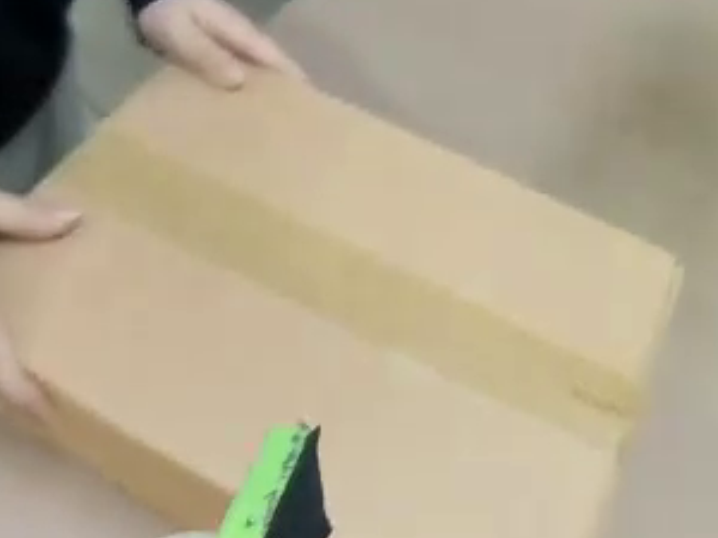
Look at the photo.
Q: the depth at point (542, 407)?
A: 16.7 in
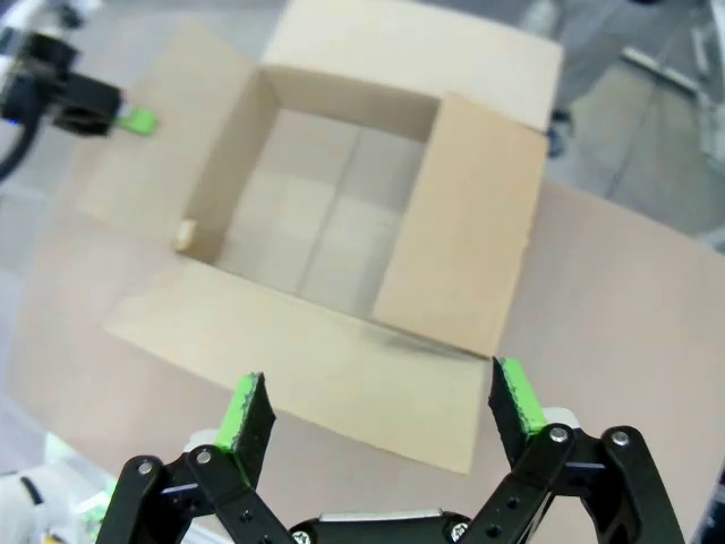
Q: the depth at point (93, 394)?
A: 20.3 in
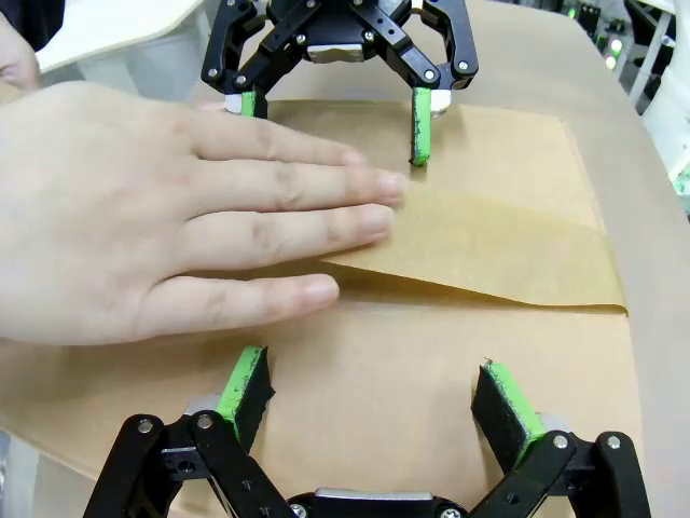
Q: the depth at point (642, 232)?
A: 11.4 in
